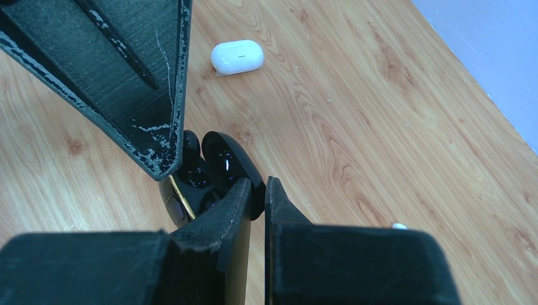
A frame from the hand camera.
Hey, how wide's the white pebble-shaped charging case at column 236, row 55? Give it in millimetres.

39 mm

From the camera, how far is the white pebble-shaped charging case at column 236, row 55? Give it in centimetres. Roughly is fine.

33 cm

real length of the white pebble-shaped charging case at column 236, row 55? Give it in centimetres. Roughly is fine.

7 cm

